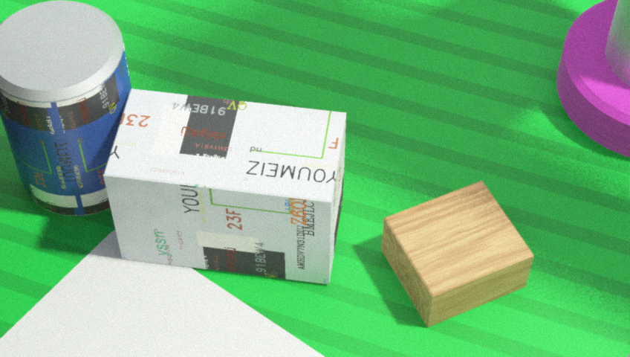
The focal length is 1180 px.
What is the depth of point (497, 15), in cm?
80.0
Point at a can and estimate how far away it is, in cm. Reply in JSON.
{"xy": [62, 101], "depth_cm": 61.3}
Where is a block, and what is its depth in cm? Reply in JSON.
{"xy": [455, 253], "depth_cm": 64.3}
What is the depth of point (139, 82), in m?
0.76
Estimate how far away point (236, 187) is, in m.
0.61
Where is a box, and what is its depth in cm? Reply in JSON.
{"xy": [227, 185], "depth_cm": 61.0}
